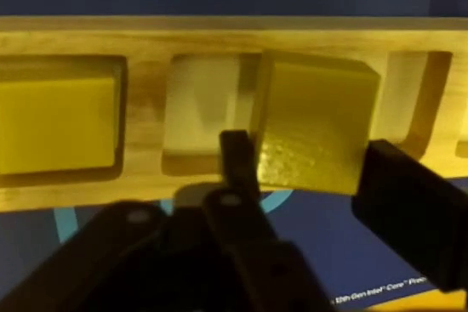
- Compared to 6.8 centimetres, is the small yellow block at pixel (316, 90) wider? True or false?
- false
